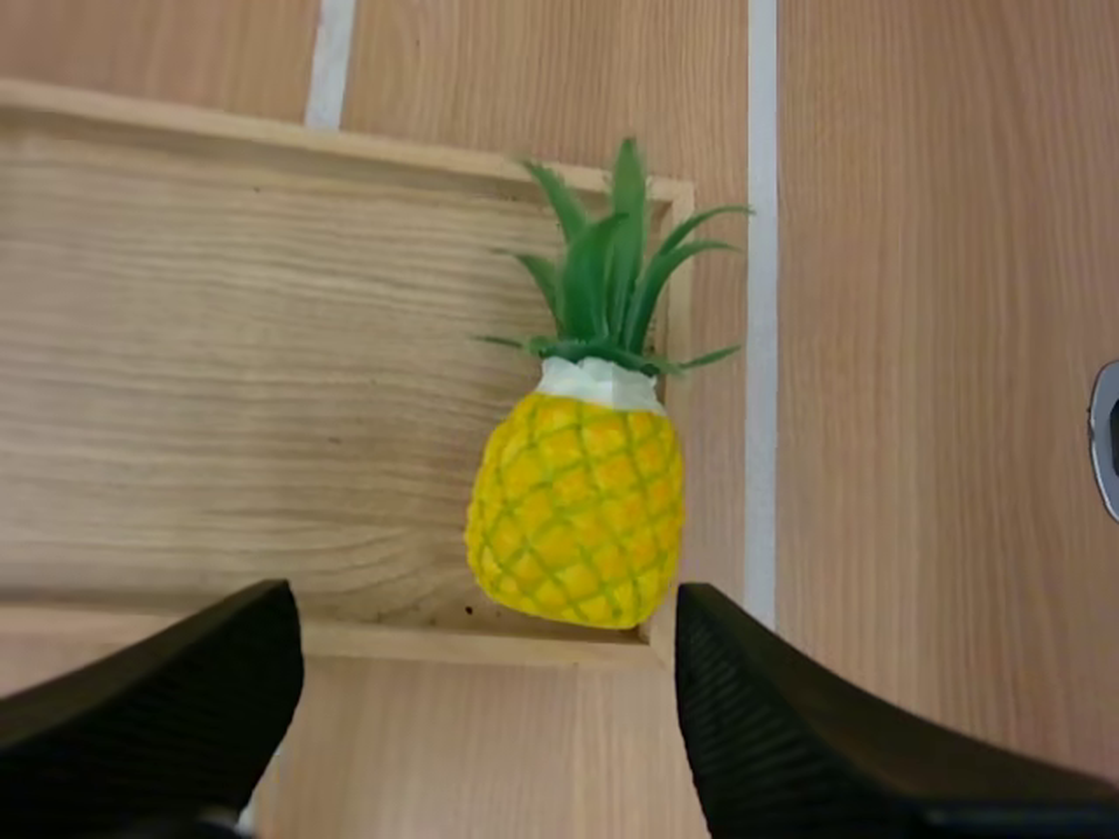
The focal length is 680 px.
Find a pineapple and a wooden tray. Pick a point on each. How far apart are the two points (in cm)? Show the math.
Pineapple: pixel (577, 506), depth ≈ 16.6 cm
Wooden tray: pixel (250, 392), depth ≈ 21.3 cm
Gap in the image plane ≈ 10.7 cm
Depth gap = 21.3 − 16.6 = 4.7 cm
Total distance = √(gap in the image plane² + depth gap²) = √(10.7² + 4.7²) = 11.7 cm
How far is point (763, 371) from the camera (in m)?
0.25
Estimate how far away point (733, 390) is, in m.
0.25
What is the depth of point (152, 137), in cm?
21.1
